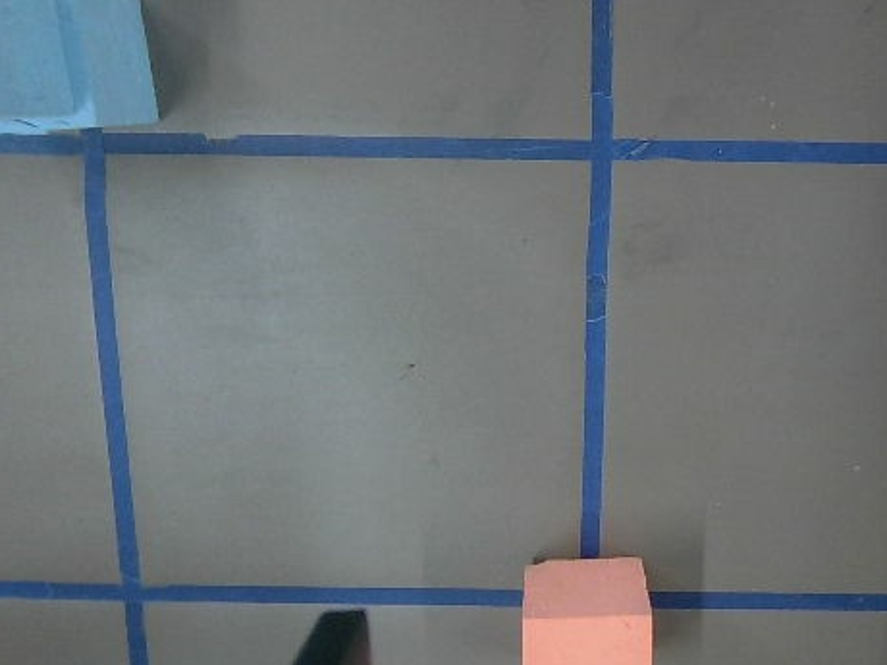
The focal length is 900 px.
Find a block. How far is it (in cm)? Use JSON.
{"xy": [587, 606], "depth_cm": 42.0}
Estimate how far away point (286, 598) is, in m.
0.469
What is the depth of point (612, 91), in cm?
42.4
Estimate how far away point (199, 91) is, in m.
0.424
